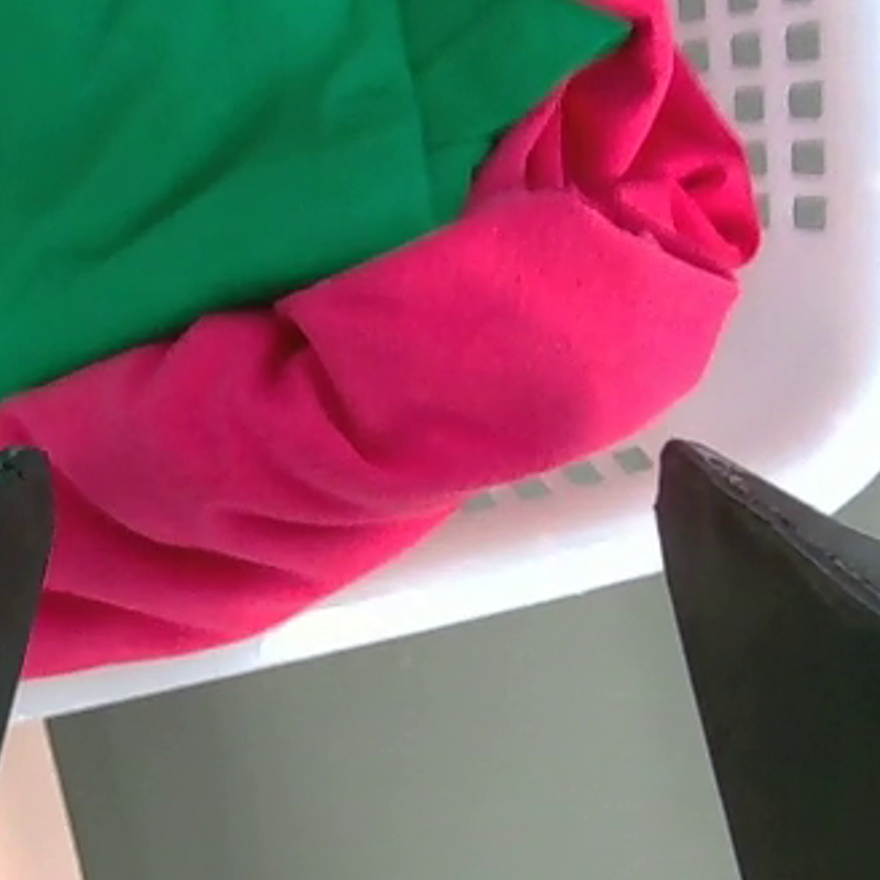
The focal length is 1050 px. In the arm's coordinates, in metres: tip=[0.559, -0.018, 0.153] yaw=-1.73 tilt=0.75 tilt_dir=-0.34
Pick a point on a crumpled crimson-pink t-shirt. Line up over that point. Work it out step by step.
Crumpled crimson-pink t-shirt: pixel (411, 385)
Spot straight below the gripper: (324, 425)
Offset right in the image: about 0.015 m
Offset up in the image: about 0.006 m
Image right, in the arm's axes = (cos(yaw), sin(yaw)) = (cos(-1.73), sin(-1.73)) = (-0.159, -0.987)
Image up, in the arm's axes = (-sin(yaw), cos(yaw)) = (0.987, -0.159)
Move = offset right * image right + offset up * image up = 0.015 * (-0.159, -0.987) + 0.006 * (0.987, -0.159) = (0.004, -0.016) m
Goal = tip + move = (0.559, -0.018) + (0.004, -0.016) = (0.563, -0.034) m
Distance to move = sqrt(0.004^2 + (-0.016)^2) = 0.016 m
Lined up before moving (within 0.02 m)? 0.016 < 0.02, so yes
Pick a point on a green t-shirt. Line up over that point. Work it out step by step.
Green t-shirt: pixel (12, 41)
Spot straight below the gripper: (324, 425)
Offset right in the image: about -0.058 m
Offset up in the image: about 0.071 m
Image right, in the arm's axes = (cos(yaw), sin(yaw)) = (cos(-1.73), sin(-1.73)) = (-0.159, -0.987)
Image up, in the arm's axes = (-sin(yaw), cos(yaw)) = (0.987, -0.159)
Move = offset right * image right + offset up * image up = -0.058 * (-0.159, -0.987) + 0.071 * (0.987, -0.159) = (0.079, 0.046) m
Goal = tip + move = (0.559, -0.018) + (0.079, 0.046) = (0.638, 0.028) m
Distance to move = sqrt(0.079^2 + 0.046^2) = 0.091 m
Lined up before moving (within 0.02 m)? 0.091 >= 0.02, so no
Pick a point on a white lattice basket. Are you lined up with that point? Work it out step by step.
White lattice basket: pixel (865, 92)
Spot straight below the gripper: (324, 425)
Offset right in the image: about 0.093 m
Offset up in the image: about 0.056 m
Image right, in the arm's axes = (cos(yaw), sin(yaw)) = (cos(-1.73), sin(-1.73)) = (-0.159, -0.987)
Image up, in the arm's axes = (-sin(yaw), cos(yaw)) = (0.987, -0.159)
Move = offset right * image right + offset up * image up = 0.093 * (-0.159, -0.987) + 0.056 * (0.987, -0.159) = (0.040, -0.101) m
Goal = tip + move = (0.559, -0.018) + (0.040, -0.101) = (0.599, -0.119) m
Distance to move = sqrt(0.040^2 + (-0.101)^2) = 0.109 m
Lined up (within 0.02 m)? 0.109 >= 0.02, so no
